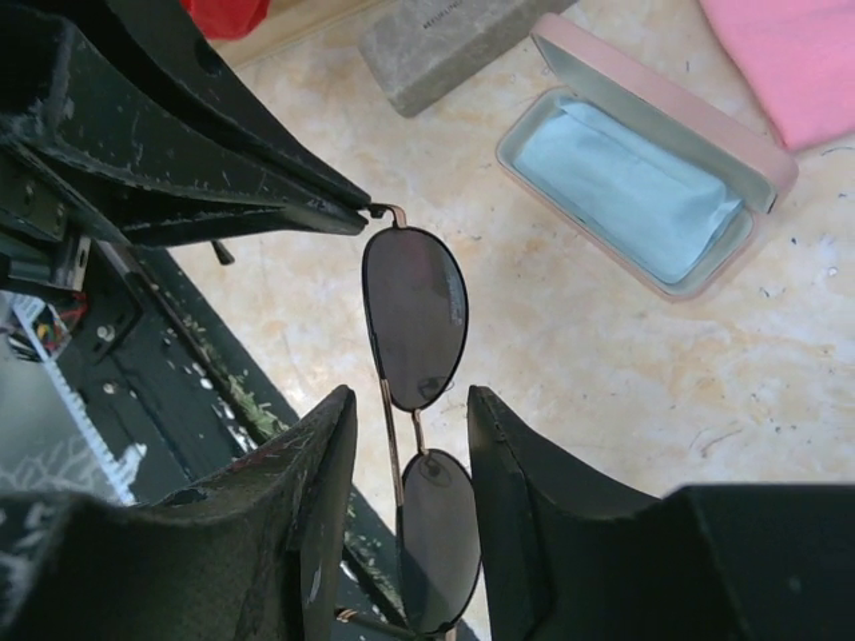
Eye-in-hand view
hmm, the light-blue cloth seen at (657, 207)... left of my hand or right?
right

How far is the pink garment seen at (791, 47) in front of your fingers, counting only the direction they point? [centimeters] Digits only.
23.5

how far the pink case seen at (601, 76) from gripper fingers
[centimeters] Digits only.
21.9

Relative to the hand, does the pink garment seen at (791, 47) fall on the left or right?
right

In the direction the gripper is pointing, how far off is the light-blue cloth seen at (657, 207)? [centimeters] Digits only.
18.0

